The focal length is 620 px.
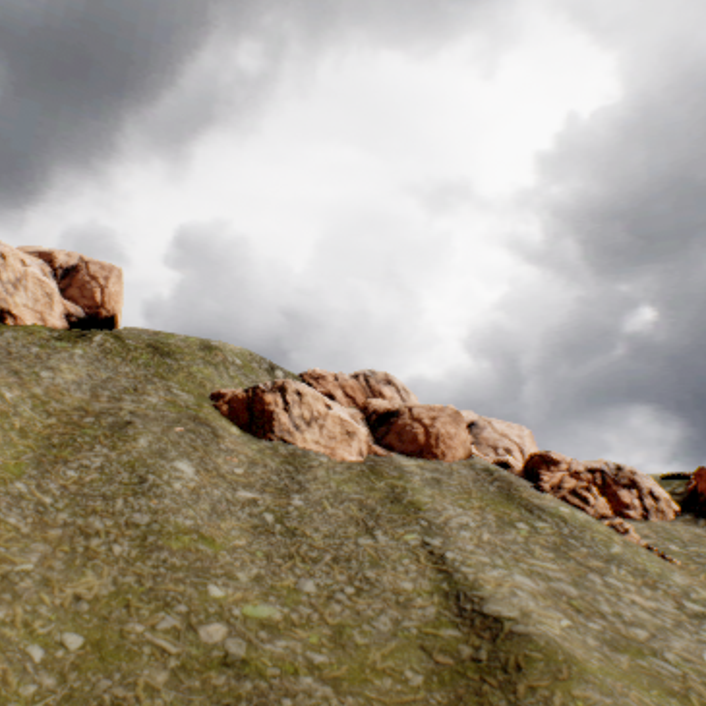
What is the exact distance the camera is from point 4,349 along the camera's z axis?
2377 inches

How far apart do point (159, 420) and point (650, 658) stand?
38.0m

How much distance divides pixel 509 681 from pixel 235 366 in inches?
2290

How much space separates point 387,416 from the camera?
6319cm

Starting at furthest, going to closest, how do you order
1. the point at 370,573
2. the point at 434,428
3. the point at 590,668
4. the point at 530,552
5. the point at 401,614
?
the point at 434,428 → the point at 530,552 → the point at 370,573 → the point at 401,614 → the point at 590,668

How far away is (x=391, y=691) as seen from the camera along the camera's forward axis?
24894mm

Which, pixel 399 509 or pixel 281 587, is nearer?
pixel 281 587

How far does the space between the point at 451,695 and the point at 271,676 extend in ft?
22.3

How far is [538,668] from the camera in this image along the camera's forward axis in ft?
85.1

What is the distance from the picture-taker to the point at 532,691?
24.7 m

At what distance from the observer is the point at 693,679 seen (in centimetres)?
2853

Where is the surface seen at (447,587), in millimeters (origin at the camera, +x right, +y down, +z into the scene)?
(4527, 11562, 32885)

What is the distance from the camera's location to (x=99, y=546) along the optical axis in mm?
32189

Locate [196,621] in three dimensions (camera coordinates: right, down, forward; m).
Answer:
(-7.01, 11.67, 27.86)

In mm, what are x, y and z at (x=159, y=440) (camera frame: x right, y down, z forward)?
(-15211, 6673, 47765)

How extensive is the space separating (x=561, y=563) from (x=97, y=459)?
30.2m

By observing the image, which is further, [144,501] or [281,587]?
[144,501]

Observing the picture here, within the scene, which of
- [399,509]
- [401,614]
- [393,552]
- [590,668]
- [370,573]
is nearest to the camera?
[590,668]

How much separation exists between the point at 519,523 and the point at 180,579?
23502 millimetres

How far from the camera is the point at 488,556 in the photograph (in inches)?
1468

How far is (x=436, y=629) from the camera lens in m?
29.3

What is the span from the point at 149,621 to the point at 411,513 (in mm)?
20037
